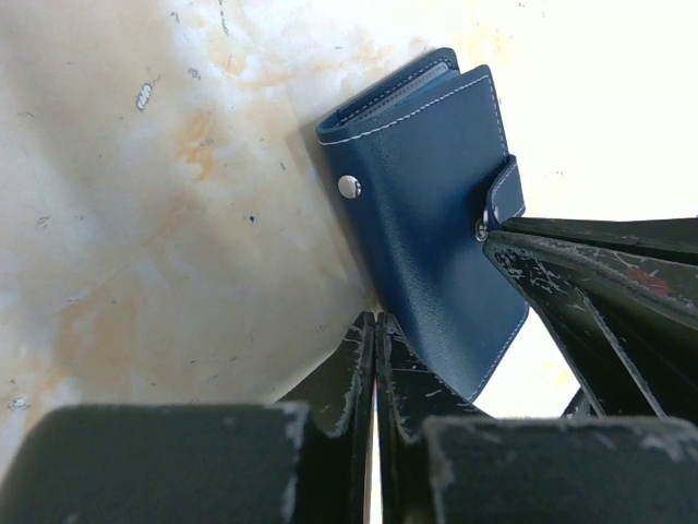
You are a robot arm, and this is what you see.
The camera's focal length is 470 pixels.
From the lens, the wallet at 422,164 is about 6 in away.
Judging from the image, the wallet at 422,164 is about 4 in long.
